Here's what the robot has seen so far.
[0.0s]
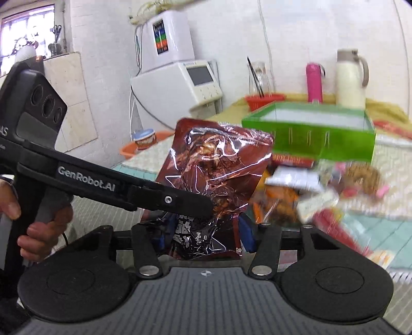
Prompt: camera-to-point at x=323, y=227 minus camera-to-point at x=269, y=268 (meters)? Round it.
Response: 0.11 m

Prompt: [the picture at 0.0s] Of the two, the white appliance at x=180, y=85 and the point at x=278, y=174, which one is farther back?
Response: the white appliance at x=180, y=85

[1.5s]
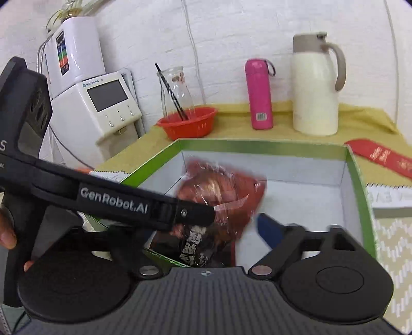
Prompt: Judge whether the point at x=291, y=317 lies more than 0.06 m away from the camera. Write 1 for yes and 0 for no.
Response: 0

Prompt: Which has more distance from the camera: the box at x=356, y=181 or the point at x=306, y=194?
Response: the point at x=306, y=194

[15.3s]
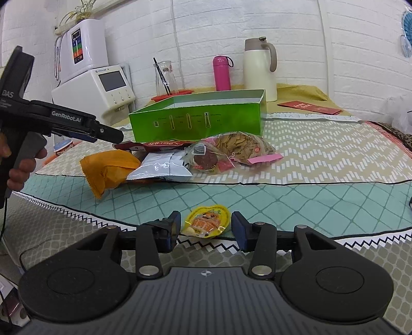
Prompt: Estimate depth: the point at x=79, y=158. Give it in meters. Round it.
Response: 0.40 m

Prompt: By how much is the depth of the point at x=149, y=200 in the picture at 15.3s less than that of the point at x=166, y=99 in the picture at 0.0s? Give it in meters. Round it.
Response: 0.67 m

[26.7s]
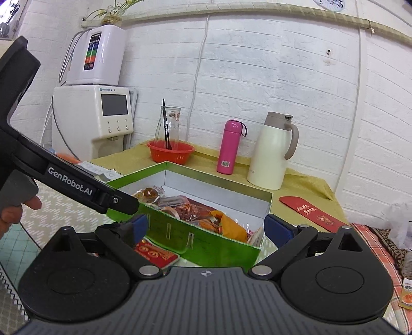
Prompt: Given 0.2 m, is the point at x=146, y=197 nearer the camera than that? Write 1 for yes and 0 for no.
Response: 0

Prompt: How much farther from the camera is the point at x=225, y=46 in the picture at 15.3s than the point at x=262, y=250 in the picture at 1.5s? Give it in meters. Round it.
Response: 0.53 m

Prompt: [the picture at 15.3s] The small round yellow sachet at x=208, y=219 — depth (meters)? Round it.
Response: 0.15 m

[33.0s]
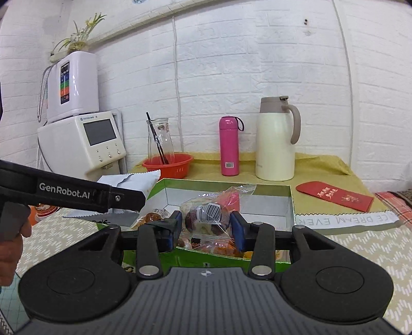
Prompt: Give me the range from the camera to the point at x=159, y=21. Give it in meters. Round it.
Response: 0.63 m

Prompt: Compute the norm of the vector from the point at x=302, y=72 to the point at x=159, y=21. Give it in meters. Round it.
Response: 0.62 m

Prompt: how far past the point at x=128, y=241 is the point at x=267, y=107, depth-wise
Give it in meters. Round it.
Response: 0.46 m

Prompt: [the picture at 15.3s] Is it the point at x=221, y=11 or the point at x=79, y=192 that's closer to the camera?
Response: the point at x=79, y=192

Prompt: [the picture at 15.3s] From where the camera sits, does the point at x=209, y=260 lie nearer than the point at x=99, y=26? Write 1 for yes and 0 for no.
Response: 1

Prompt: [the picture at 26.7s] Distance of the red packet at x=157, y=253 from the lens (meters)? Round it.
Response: 0.25 m

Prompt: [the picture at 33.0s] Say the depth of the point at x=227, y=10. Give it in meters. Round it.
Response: 0.56 m

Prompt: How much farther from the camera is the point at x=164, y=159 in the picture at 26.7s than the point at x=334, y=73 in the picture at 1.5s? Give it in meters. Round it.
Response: 0.32 m

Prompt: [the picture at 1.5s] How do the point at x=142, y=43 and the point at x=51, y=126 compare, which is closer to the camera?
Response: the point at x=142, y=43

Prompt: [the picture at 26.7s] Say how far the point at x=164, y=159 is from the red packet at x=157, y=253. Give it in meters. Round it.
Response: 0.45 m

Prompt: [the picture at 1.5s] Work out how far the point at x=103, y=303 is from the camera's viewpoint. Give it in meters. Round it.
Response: 0.04 m

